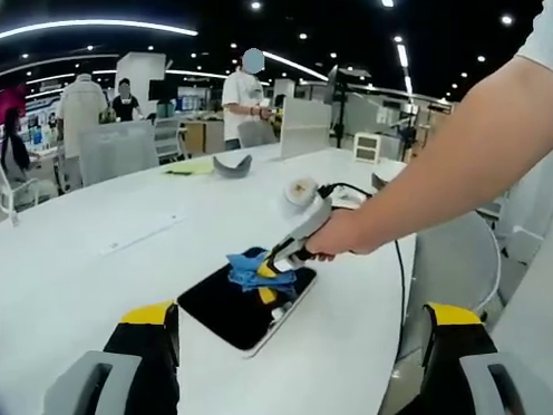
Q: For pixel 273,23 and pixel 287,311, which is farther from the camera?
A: That would be pixel 273,23.
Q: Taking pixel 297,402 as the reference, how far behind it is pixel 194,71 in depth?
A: Close to 4.89 meters.
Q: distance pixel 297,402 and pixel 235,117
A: It comes to 1.82 meters.
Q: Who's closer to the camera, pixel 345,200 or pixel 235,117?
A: Pixel 345,200 is closer.
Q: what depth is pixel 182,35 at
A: Close to 3.92 meters.
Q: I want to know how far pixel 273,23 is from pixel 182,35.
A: Around 2.10 meters, point to point.
